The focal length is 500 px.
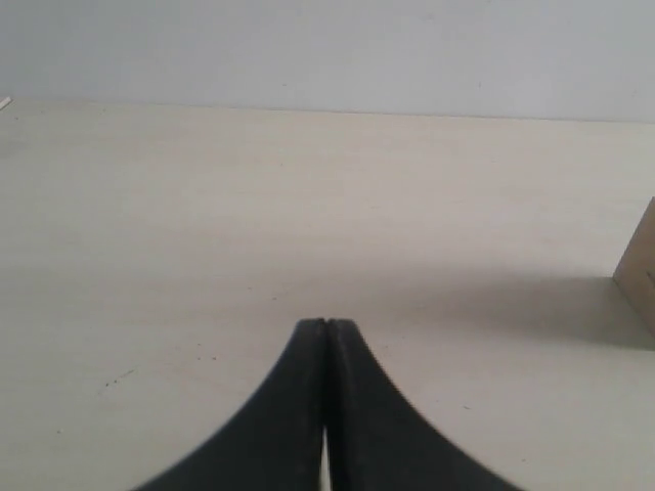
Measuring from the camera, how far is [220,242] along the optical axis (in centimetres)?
43.9

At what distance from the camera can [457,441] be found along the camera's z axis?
0.297 m

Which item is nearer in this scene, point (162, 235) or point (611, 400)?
point (611, 400)

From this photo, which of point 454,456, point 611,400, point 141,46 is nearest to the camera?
point 454,456

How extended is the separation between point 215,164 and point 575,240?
37.1 centimetres

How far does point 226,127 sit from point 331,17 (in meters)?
0.184

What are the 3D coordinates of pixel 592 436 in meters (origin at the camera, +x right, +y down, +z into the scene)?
(0.159, 0.128, 0.304)

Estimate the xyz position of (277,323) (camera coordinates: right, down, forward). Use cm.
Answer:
(-3.5, 7.3, 36.4)

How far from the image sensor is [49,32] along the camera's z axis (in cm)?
61.6

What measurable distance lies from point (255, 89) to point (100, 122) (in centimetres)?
19.6

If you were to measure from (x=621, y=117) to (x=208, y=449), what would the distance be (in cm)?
78.6

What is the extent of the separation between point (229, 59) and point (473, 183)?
1.113 ft

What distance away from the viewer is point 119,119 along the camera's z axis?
0.636 metres

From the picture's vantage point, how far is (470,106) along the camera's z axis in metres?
0.689

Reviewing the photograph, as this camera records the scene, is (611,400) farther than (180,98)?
No

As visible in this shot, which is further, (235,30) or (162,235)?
(235,30)

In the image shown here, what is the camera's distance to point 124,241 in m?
0.434

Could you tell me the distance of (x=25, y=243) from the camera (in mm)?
426

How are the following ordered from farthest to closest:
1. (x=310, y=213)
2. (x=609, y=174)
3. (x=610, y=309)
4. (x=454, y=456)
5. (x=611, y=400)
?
1. (x=609, y=174)
2. (x=310, y=213)
3. (x=610, y=309)
4. (x=611, y=400)
5. (x=454, y=456)

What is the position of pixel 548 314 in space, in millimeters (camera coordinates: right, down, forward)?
(169, 70, 386)

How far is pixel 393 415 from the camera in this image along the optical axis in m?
0.077

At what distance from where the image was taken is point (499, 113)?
696 millimetres

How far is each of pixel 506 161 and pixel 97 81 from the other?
521 millimetres
